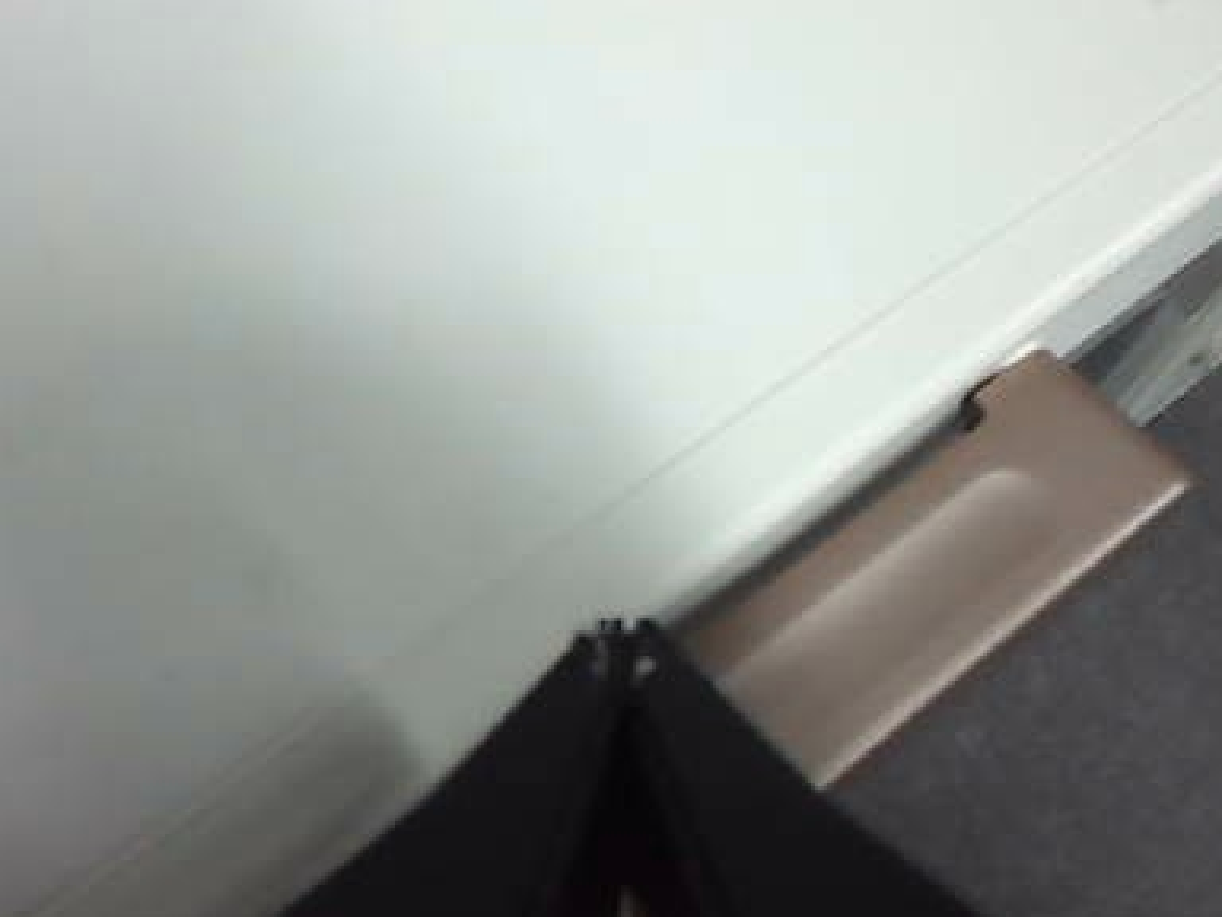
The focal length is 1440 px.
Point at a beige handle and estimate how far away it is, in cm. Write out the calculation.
Pixel: (949, 571)
Edges: (878, 493), (1003, 642)
Span in pixels = √((1003 − 878)² + (642 − 493)²) = 194 px
Physical span ≈ 2.2 cm
Depth = focal length × physical span ÷ span in pixels = 1440 × 2.2 ÷ 194 = 16.3 cm
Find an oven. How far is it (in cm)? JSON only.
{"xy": [316, 154], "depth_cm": 18.6}
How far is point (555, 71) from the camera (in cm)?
19.2
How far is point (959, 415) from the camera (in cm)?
18.1
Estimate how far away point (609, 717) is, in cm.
10.9
